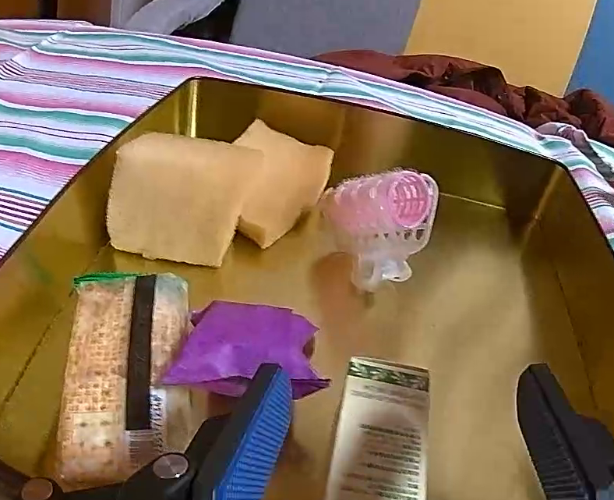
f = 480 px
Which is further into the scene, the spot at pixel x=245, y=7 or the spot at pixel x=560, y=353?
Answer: The spot at pixel x=245, y=7
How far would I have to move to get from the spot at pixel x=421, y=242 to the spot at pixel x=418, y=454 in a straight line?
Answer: 11.3 cm
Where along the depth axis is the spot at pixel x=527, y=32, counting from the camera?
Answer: 87.4 cm
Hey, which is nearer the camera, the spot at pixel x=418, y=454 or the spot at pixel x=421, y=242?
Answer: The spot at pixel x=418, y=454
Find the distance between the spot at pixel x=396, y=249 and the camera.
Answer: 22.8 cm
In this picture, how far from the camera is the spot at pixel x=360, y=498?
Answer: 12.8 cm
